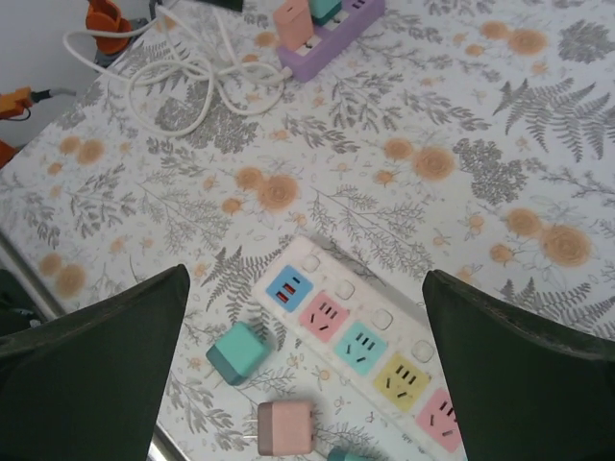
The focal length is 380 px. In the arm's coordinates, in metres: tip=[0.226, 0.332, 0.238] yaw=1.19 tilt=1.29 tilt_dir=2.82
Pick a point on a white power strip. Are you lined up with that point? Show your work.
White power strip: pixel (360, 331)
Where the gripper would land, going straight down: (355, 341)
Gap right in the picture ≈ 0.005 m
Gap up in the picture ≈ 0.007 m
Picture right, in the arm's axes = (cos(yaw), sin(yaw)) = (cos(1.19), sin(1.19)) = (0.372, 0.928)
Picture up, in the arm's axes = (-sin(yaw), cos(yaw)) = (-0.928, 0.372)
Move = gap right × picture right + gap up × picture up = 0.005 × (0.372, 0.928) + 0.007 × (-0.928, 0.372) = (-0.005, 0.007) m
Target = tip + move = (0.226, 0.332) + (-0.005, 0.007) = (0.221, 0.339) m
Length of the move = √((-0.005)² + 0.007²) = 0.009 m
Lined up (within 0.02 m)? 0.009 < 0.02, so yes
